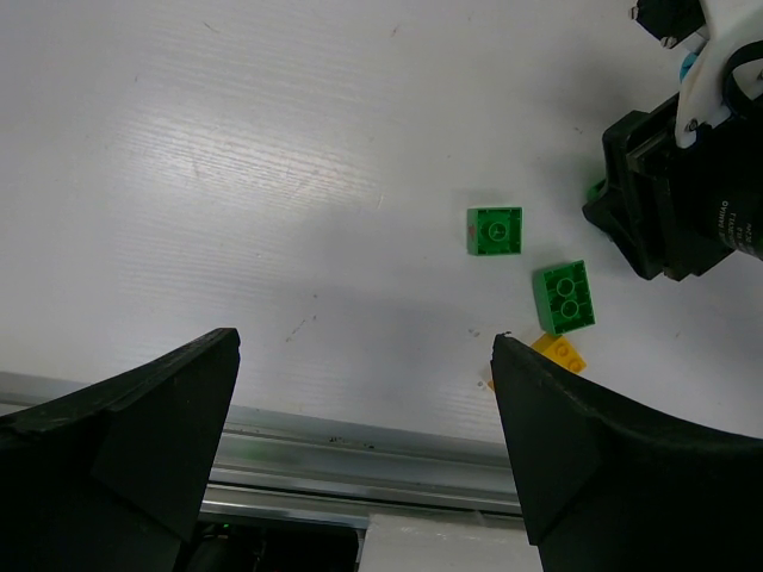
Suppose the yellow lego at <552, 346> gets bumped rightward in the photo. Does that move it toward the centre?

No.

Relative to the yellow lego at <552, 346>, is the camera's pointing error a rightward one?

No.

